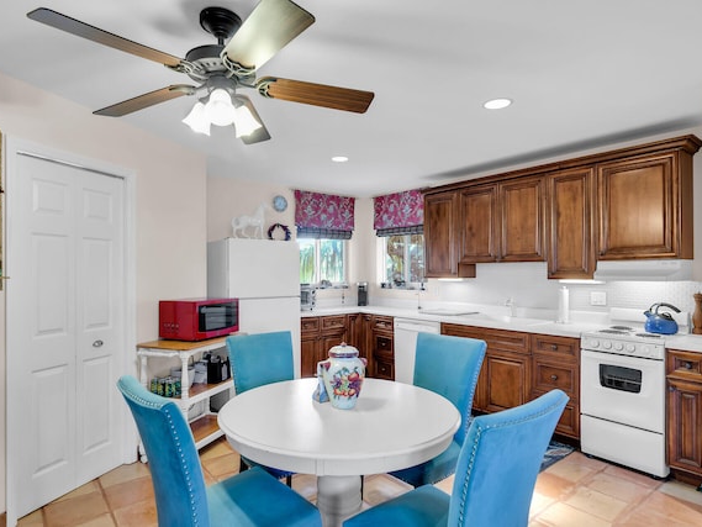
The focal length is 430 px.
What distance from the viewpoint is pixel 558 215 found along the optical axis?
3530mm

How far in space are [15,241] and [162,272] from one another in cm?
102

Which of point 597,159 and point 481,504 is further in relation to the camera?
point 597,159

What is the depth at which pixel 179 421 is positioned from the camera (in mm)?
1249

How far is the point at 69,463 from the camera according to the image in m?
2.58

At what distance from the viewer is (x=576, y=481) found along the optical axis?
2763mm

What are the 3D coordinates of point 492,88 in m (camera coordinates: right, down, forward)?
(0.78, -0.97, 2.38)

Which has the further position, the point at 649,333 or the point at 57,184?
the point at 649,333

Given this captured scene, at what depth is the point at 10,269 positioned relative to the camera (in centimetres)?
222

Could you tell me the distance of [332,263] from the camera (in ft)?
18.7

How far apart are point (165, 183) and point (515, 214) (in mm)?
2947

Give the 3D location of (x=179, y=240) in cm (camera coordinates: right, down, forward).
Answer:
(-137, -19, 335)

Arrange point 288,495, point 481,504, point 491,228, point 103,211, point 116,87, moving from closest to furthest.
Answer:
point 481,504 < point 288,495 < point 116,87 < point 103,211 < point 491,228

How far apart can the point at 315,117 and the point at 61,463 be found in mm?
2664

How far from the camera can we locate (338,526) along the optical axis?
1.79 m

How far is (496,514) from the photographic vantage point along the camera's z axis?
4.08 ft

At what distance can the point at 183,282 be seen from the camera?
338 centimetres

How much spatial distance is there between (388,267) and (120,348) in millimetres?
3488

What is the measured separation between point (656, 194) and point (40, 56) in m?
3.76

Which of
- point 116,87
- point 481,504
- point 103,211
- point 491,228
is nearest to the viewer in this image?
point 481,504

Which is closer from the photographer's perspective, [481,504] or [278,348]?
[481,504]

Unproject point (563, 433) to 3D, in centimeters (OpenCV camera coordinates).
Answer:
(160, 129, 326)

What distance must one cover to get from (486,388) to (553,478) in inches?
39.9
